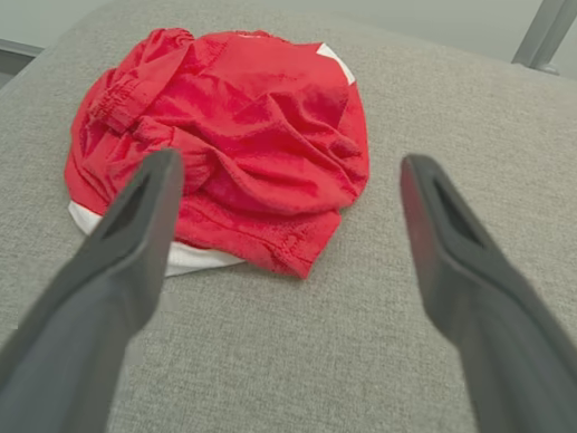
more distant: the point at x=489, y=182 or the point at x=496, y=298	point at x=489, y=182
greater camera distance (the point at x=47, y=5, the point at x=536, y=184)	point at x=47, y=5
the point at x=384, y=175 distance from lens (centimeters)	34
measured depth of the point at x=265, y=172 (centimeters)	27
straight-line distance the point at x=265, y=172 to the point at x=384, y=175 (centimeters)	10
